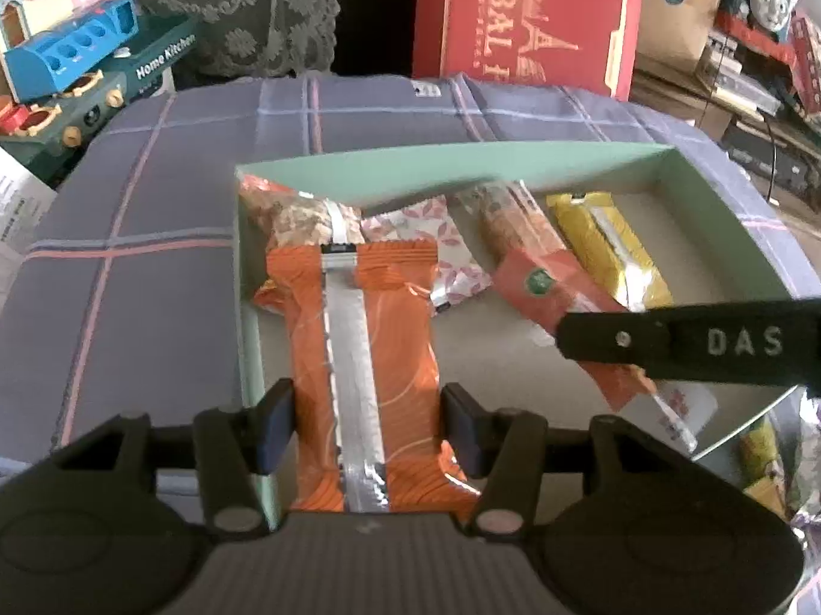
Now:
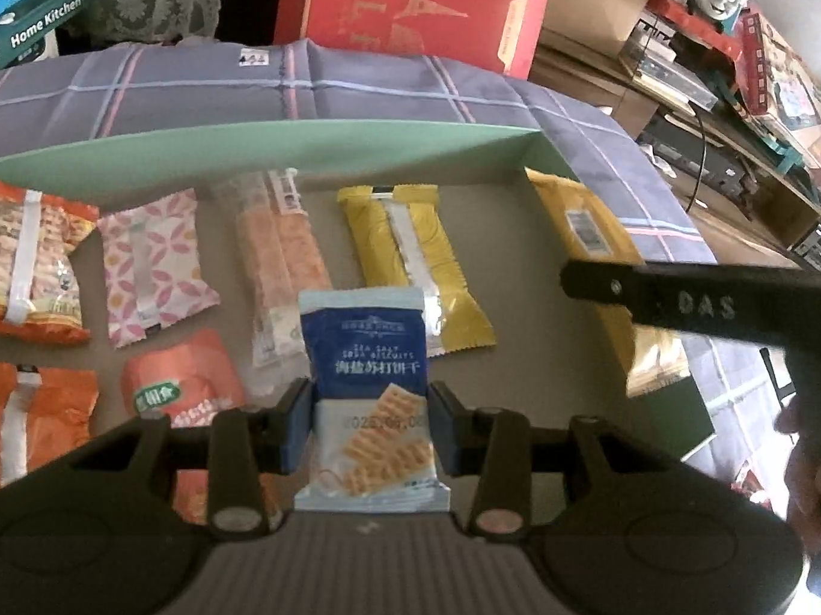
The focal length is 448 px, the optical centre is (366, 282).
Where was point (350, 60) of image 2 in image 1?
[502, 91]
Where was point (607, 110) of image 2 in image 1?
[692, 123]
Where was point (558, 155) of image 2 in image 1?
[689, 167]
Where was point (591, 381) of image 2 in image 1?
hidden
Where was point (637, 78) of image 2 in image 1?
[714, 92]
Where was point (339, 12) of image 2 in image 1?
[472, 48]
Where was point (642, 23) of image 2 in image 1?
[710, 40]
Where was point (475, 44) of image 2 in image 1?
[587, 72]
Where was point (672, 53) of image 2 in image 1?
[739, 65]
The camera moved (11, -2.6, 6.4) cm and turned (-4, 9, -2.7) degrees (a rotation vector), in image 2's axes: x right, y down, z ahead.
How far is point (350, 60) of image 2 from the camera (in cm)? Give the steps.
In image 1: (502, 91)
Lens distortion: too large to triangulate
Estimated depth: about 40.4 cm
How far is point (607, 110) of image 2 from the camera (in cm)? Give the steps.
In image 1: (692, 123)
Lens distortion: too large to triangulate
Estimated depth: about 64.8 cm
